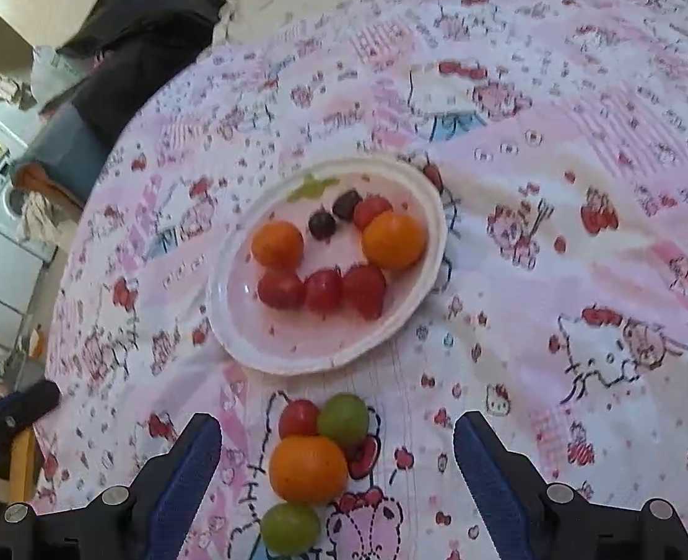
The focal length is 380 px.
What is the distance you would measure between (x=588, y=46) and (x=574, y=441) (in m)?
0.380

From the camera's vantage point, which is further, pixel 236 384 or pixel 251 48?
pixel 251 48

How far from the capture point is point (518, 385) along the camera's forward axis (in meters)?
0.180

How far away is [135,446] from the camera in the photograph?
266 millimetres

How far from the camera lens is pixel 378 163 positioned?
0.312 meters

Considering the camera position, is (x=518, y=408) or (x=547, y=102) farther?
(x=547, y=102)

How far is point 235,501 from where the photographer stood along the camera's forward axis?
213 millimetres

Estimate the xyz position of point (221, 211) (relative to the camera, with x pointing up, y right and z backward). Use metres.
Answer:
(0.072, -0.125, -0.374)

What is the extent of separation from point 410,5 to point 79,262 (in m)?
0.604

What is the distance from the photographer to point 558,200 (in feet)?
0.744

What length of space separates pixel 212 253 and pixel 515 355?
27.9 cm

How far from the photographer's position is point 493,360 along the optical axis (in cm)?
19.4

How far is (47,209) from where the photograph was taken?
705mm

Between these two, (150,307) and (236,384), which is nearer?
(236,384)

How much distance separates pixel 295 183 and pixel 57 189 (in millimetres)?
449

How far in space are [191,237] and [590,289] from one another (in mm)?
354

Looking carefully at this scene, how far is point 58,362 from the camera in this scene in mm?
382

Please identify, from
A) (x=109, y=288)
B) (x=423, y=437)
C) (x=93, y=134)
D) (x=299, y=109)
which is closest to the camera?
(x=423, y=437)

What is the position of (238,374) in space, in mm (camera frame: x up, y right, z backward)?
(-72, -81, -281)

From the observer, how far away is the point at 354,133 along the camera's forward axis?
0.359m

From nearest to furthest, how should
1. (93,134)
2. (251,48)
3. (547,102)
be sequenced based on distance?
(547,102) < (93,134) < (251,48)

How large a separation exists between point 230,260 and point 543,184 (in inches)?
10.30

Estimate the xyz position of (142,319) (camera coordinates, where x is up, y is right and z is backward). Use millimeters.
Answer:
(-37, -206, -351)
